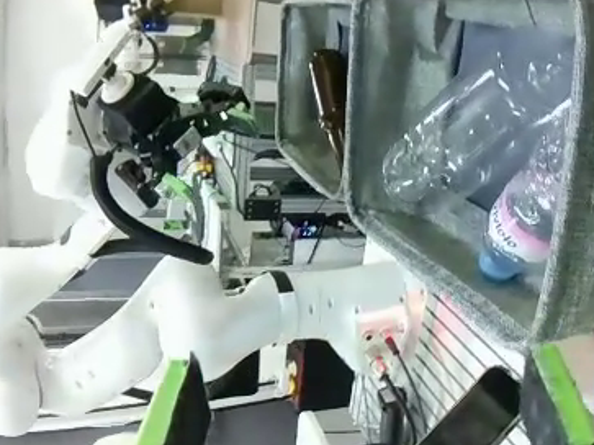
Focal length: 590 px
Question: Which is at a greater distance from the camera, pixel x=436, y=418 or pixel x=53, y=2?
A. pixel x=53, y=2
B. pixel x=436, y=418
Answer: A. pixel x=53, y=2

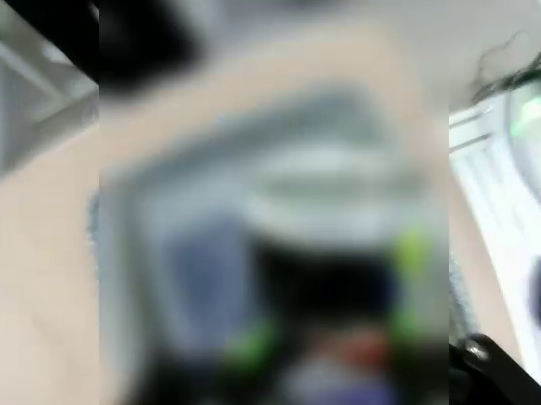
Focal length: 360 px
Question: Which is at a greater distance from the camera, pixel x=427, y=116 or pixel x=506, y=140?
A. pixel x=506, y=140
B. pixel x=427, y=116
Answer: A. pixel x=506, y=140

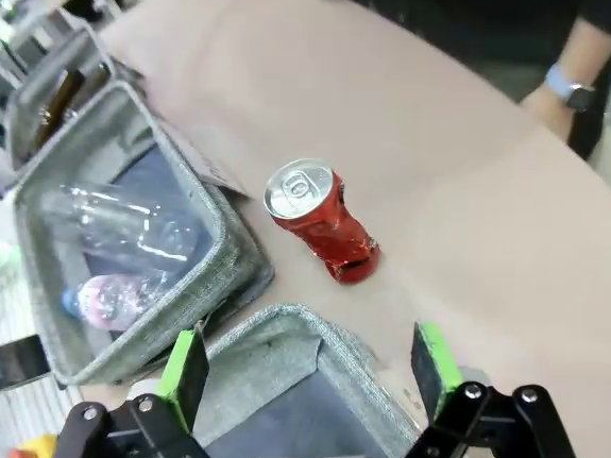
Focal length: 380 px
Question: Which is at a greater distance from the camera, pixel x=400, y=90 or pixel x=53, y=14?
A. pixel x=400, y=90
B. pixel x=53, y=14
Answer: B. pixel x=53, y=14

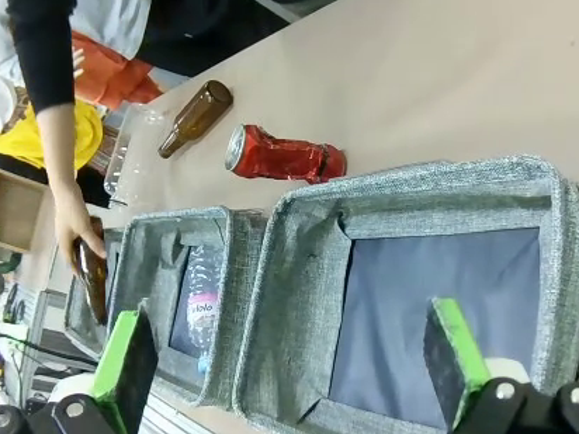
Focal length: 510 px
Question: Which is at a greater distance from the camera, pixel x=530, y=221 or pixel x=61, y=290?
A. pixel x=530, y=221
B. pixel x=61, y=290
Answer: B. pixel x=61, y=290

